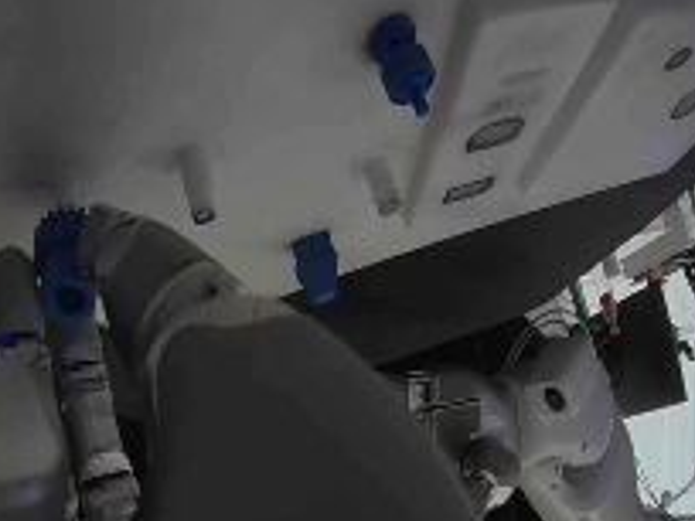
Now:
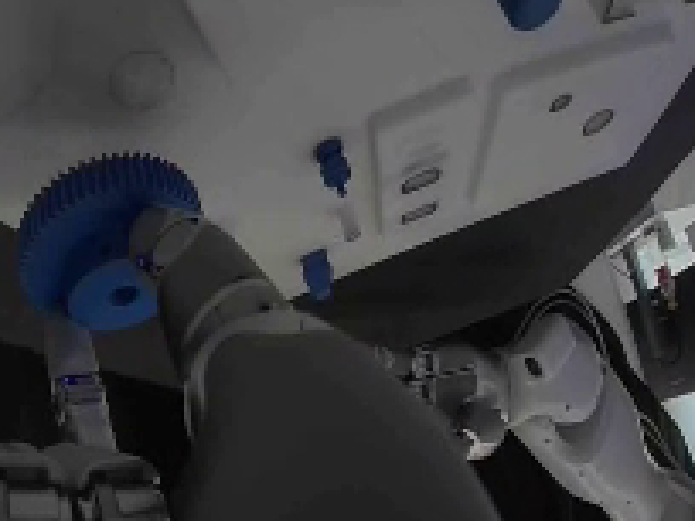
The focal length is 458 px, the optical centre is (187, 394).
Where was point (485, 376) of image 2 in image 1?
[490, 408]
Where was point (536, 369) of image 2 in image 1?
[558, 403]
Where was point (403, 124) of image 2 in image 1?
[519, 17]
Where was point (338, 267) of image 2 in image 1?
[345, 259]
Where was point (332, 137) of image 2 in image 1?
[401, 15]
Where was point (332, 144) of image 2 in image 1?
[401, 25]
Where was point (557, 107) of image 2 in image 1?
[673, 63]
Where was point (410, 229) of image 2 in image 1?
[447, 214]
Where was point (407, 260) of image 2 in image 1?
[411, 261]
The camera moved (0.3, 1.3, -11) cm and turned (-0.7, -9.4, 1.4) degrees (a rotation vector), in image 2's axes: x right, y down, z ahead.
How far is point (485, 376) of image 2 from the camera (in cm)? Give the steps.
Same point in image 1: (490, 408)
Lens distortion: too large to triangulate
Depth by eye ≈ 36.4 cm
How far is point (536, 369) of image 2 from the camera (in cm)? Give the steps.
Same point in image 1: (558, 403)
Lens distortion: too large to triangulate
Depth by eye ≈ 33.7 cm
